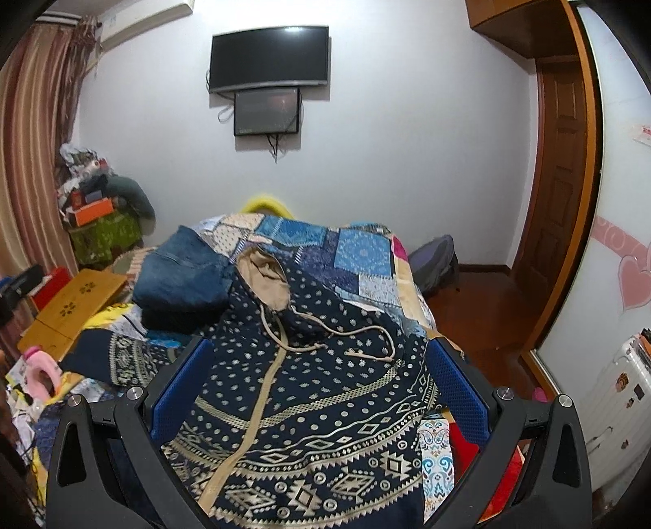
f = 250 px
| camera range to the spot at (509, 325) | 124.8 cm |
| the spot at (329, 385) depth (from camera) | 31.0 cm |
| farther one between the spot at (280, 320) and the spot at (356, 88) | The spot at (356, 88) |
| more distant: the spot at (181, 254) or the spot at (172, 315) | The spot at (181, 254) |
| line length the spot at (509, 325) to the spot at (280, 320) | 156.8 cm |
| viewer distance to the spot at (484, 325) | 127.0 cm |
